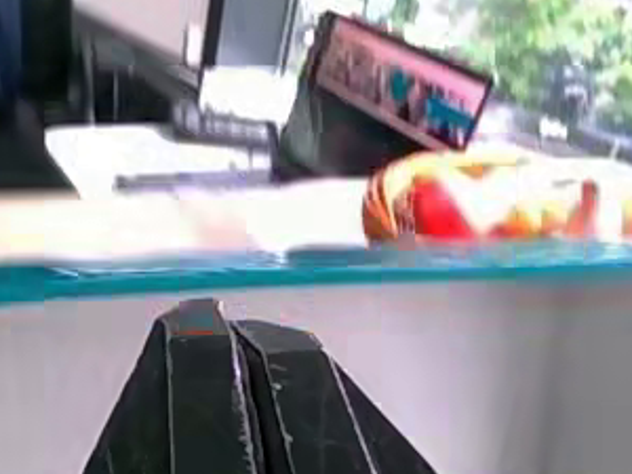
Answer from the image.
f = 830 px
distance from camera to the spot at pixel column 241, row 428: 7 cm.
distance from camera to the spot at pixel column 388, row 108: 98 cm.
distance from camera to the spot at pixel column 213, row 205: 77 cm.
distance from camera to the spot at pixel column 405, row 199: 58 cm.
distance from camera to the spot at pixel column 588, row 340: 26 cm.
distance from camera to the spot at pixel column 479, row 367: 26 cm.
